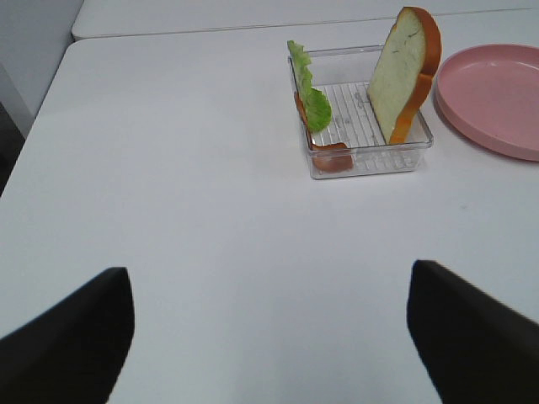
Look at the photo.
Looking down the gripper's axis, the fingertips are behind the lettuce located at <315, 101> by 39.9 centimeters.
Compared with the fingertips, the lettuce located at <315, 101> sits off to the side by 6.3 centimeters to the right.
